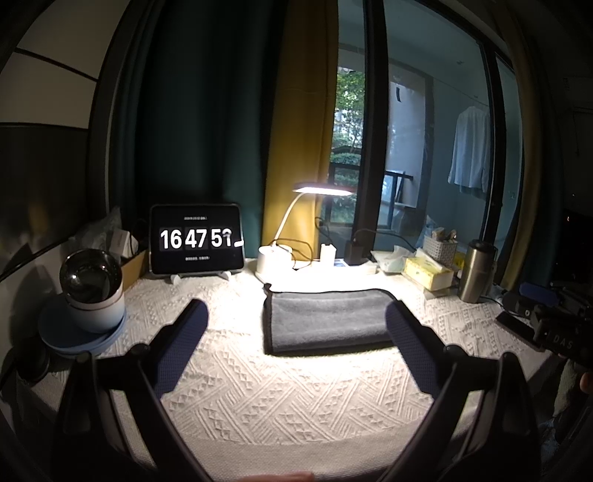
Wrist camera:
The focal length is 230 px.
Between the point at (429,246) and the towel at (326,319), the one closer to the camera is the towel at (326,319).
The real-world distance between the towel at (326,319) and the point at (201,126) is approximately 0.561 m.
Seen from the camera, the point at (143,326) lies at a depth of 0.323 m.
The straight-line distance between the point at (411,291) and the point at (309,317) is 0.328 m.
